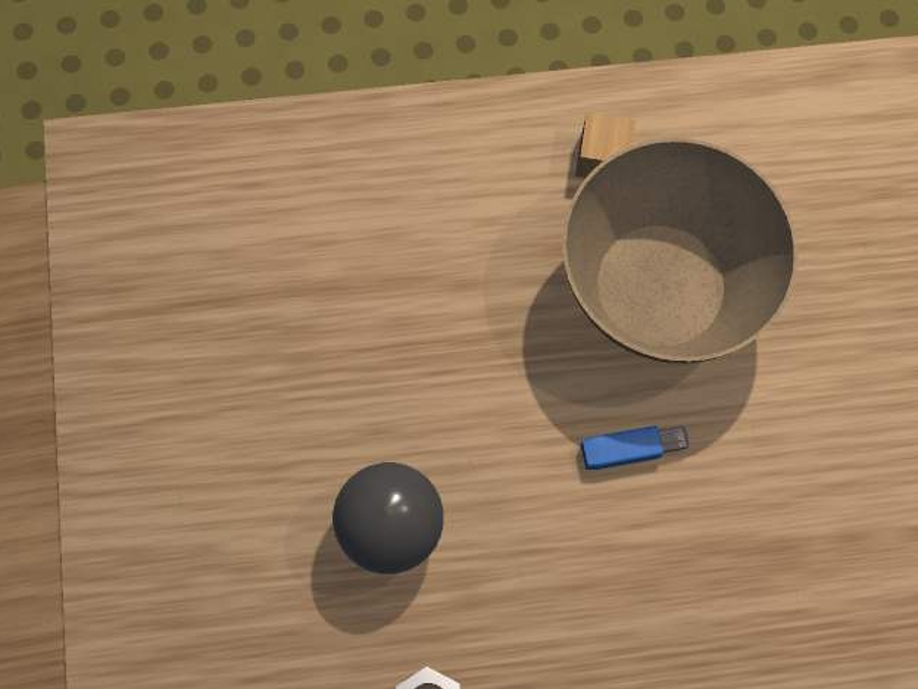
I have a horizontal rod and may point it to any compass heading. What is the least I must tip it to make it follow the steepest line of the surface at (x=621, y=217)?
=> approx. 63°
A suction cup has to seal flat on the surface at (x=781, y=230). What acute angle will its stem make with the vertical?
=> approx. 78°
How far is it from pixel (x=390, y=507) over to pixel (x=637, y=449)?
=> approx. 14.2 cm
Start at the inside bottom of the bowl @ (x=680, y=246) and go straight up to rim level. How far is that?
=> approx. 6.1 cm
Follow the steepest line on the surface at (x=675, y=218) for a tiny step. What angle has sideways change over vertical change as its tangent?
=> approx. 29°
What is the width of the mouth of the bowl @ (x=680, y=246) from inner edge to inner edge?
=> approx. 11.7 cm
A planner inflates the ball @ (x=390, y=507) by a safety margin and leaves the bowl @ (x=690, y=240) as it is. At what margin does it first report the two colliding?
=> approx. 11.5 cm
